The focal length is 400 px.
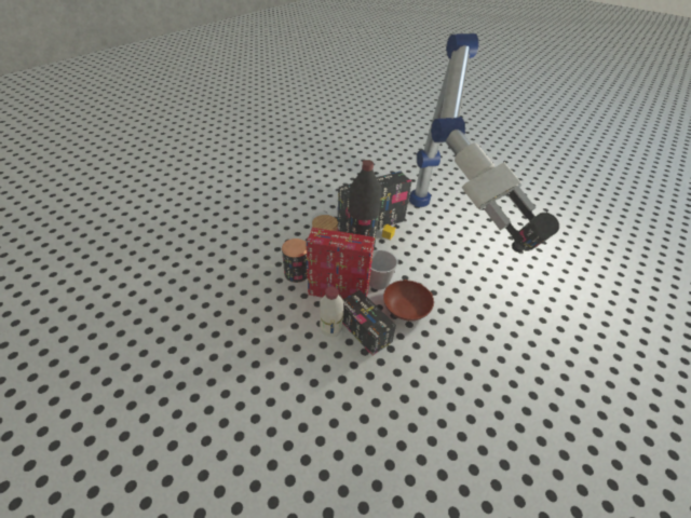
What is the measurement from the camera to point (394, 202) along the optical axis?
1274 mm

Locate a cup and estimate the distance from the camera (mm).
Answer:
(382,264), 1155 mm

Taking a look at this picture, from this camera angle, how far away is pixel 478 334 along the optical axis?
1039 mm

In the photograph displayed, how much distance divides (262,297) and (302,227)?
0.32 m

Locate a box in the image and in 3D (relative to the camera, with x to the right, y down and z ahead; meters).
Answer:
(367, 323), at (0.053, 0.154, 0.958)

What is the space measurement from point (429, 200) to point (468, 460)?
33.73 inches

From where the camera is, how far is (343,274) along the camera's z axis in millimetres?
1025

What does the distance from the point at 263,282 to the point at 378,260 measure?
1.089 feet

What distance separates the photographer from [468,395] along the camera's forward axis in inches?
36.03

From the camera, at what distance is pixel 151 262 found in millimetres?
1177

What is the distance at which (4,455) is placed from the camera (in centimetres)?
78.6

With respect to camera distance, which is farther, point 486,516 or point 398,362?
point 398,362

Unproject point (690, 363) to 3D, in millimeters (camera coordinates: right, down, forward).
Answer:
(861, 260, 1000)

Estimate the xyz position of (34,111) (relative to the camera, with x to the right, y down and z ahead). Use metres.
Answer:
(-1.424, -0.674, 1.831)

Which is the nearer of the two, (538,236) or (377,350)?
(538,236)

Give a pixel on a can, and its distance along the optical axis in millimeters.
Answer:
(295, 260), 1075 millimeters

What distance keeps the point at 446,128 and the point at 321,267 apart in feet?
1.47

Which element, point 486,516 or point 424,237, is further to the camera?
point 424,237

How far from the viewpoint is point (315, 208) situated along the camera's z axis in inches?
54.82

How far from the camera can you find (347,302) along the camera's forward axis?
1.00 metres
